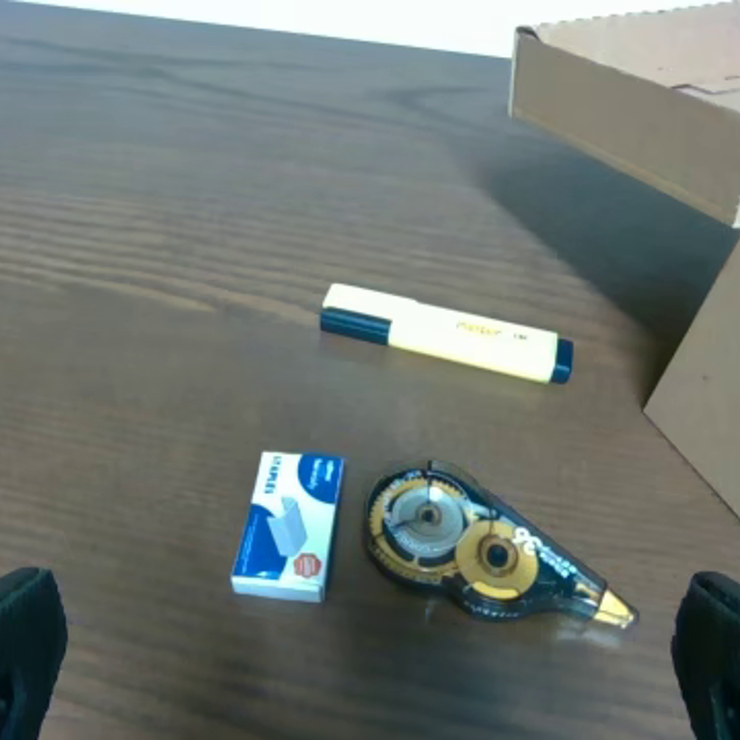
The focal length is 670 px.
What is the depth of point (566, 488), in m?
0.266
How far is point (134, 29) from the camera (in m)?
0.544
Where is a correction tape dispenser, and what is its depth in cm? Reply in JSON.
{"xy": [484, 553], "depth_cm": 23.1}
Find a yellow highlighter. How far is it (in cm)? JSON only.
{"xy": [447, 334], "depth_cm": 30.5}
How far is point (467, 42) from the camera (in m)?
0.550
